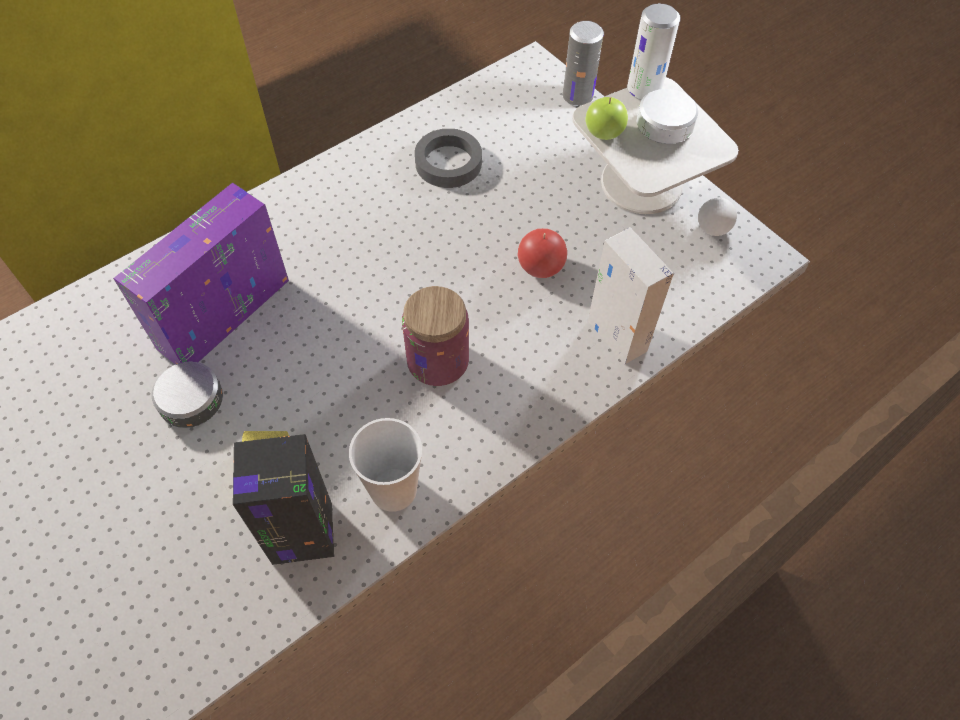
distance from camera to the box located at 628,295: 1.044 m.
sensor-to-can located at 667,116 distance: 1.195 m.
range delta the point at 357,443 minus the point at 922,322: -1.249 m.
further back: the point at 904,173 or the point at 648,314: The point at 904,173.
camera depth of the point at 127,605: 0.969 m.
